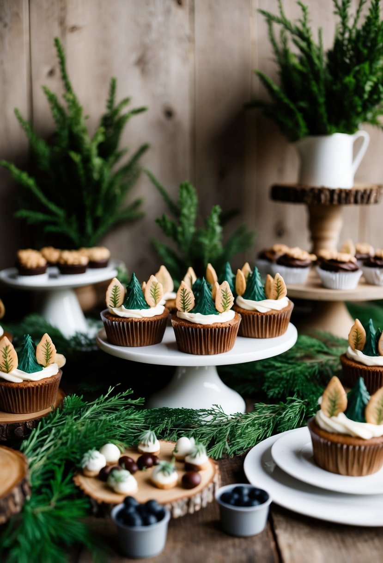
Q1. Tell me how wide the cupcake at (205,319) is.
A1. 7.6 cm

Q2. What's the overall length of the wooden pedestal stand at (328,239)?
A2. 20.1 cm

Q3. What's the real length of the white cake stand at (198,369), longest dimension?
A3. 22.2 cm

Q4. is the white pitcher over 4.3 cm wide
Return a boolean.
A4. True

Q5. I'd like the real length of the wood slice stand at (148,491), please.
A5. 13.4 cm

